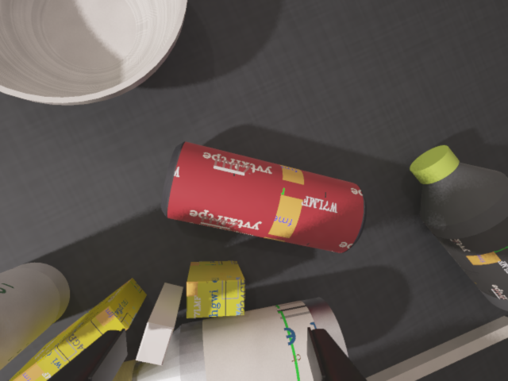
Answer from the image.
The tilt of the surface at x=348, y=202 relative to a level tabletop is 23 degrees.
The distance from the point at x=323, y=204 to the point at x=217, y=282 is 3 in.
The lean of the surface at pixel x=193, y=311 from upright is 90 degrees.
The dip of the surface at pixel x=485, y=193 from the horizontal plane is 36 degrees.
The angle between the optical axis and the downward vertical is 9 degrees.
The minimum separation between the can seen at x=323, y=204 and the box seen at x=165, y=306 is 2 in.
